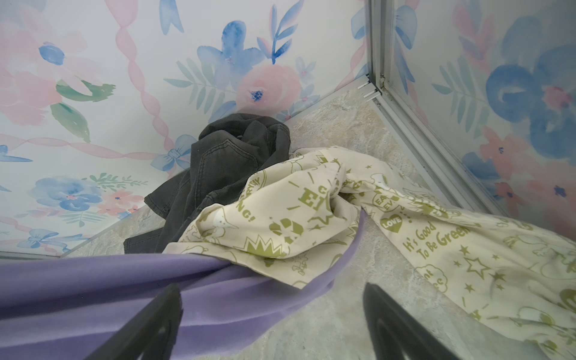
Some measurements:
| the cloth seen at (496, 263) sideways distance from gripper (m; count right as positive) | 0.272 |
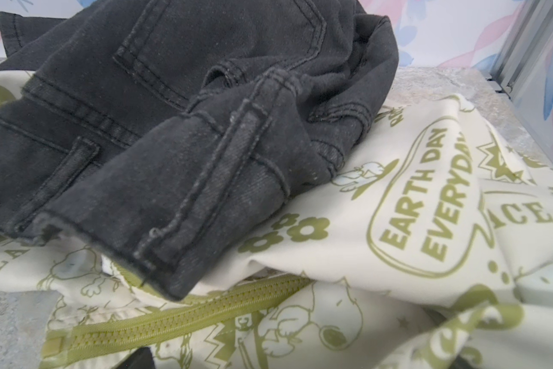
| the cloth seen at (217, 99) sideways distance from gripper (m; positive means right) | -0.028 |
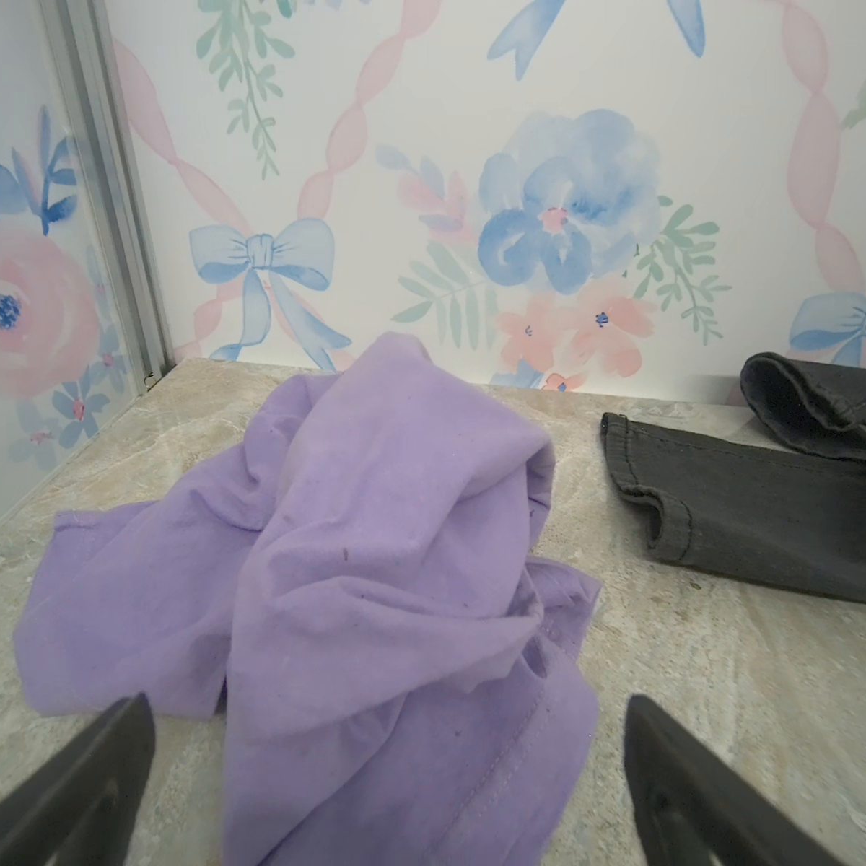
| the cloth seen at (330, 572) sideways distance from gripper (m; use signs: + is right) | -0.016 |
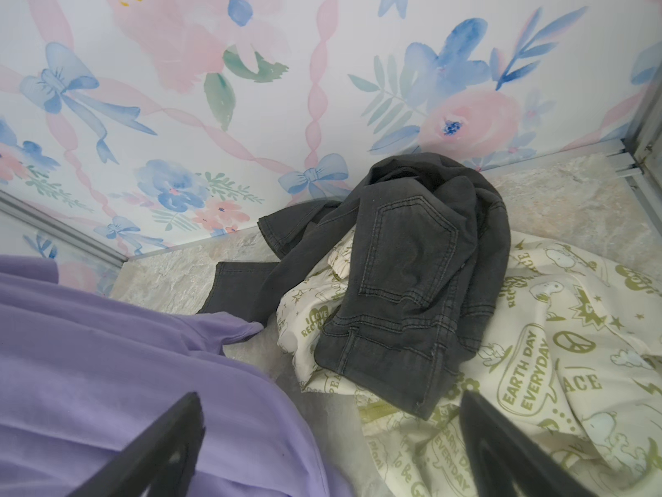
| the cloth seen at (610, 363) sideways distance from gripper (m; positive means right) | 0.244 |
